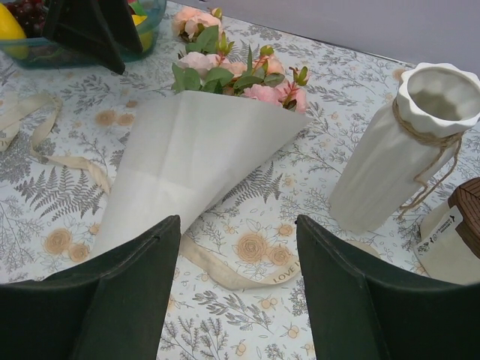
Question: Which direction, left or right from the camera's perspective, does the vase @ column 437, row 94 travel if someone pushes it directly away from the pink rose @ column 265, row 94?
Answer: right

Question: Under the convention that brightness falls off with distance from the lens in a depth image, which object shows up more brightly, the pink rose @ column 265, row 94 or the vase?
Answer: the vase

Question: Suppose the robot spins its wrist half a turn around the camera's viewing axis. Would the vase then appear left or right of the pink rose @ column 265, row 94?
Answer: left

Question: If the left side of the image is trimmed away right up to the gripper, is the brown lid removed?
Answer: no

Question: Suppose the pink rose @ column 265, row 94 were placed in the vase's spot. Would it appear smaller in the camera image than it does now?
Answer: no

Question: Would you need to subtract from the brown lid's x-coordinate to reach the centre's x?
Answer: yes

